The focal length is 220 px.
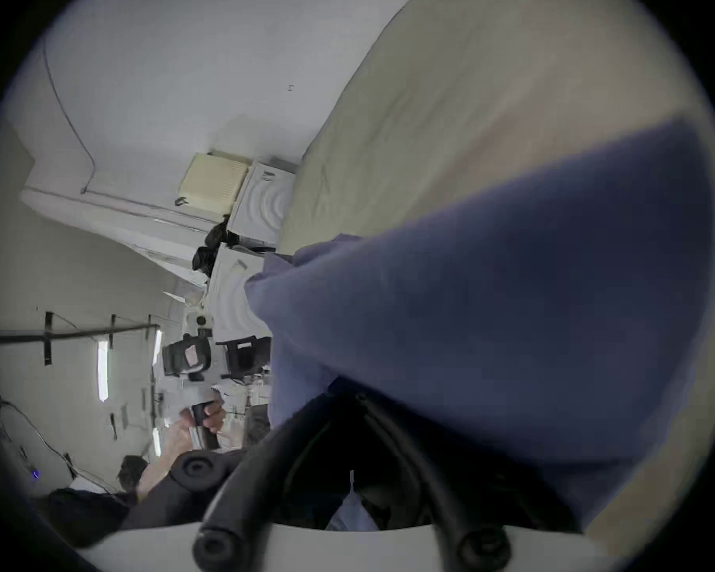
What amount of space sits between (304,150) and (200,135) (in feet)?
2.76

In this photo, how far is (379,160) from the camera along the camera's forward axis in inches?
7.68

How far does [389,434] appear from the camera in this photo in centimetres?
6.6

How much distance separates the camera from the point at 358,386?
98mm

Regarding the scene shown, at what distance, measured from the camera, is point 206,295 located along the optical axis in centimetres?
108.1

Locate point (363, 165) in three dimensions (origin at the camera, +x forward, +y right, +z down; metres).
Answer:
(0.231, 0.007, -0.137)

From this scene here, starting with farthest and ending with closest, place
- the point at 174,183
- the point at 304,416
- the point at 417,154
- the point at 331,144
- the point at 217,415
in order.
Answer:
the point at 174,183 > the point at 331,144 > the point at 217,415 > the point at 417,154 > the point at 304,416

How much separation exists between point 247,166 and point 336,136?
4.460 ft

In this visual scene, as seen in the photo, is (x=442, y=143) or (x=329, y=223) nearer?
(x=442, y=143)

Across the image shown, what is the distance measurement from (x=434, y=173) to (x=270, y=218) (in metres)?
1.38

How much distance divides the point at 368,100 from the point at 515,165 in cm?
33.9

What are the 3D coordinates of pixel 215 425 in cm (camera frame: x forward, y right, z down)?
(23.7, -20.2, 20.2)

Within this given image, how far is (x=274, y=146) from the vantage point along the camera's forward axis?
1.31 meters

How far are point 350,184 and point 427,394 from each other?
250 millimetres

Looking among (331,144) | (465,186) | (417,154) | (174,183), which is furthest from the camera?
(174,183)

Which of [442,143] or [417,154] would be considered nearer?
[442,143]

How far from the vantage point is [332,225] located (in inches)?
11.20

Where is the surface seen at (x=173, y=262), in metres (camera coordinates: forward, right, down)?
(2.202, -2.329, -0.278)

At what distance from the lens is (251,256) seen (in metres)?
1.23

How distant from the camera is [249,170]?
1.40 m

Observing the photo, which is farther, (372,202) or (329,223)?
(329,223)

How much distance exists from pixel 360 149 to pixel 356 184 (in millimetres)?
61

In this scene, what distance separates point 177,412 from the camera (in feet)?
0.70
